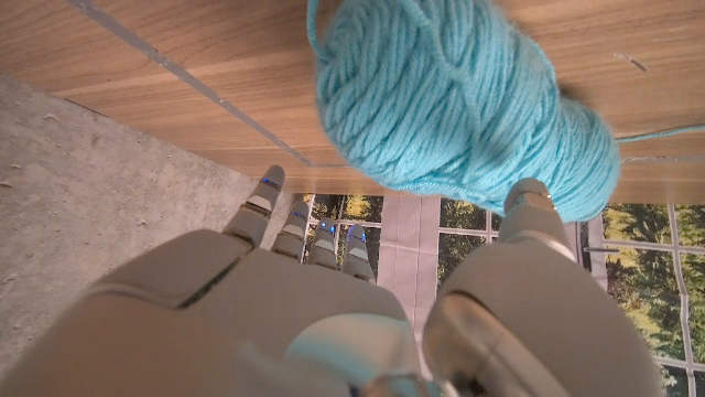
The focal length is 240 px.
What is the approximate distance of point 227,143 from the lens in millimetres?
413

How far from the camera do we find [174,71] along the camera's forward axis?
23.8 cm

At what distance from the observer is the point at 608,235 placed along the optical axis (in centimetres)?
52.3

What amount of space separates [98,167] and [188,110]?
175 mm

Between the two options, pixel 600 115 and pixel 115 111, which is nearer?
pixel 600 115

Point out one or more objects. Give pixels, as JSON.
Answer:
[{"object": "yarn", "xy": [463, 99]}]

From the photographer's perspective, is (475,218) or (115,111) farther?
(475,218)

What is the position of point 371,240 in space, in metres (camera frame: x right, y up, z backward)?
(0.040, -0.087, -0.681)

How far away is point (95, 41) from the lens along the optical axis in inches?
8.28

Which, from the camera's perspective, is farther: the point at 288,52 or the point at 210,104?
the point at 210,104

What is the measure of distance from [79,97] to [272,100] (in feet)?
0.848

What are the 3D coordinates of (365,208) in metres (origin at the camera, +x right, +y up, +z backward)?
(0.023, -0.005, -0.703)

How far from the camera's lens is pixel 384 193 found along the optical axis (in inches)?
25.56

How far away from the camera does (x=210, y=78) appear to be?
0.803 ft

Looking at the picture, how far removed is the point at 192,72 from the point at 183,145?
255 millimetres

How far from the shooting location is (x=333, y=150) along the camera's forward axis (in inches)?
15.53

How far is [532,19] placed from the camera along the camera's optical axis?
0.153m

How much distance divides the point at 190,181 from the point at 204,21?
385mm
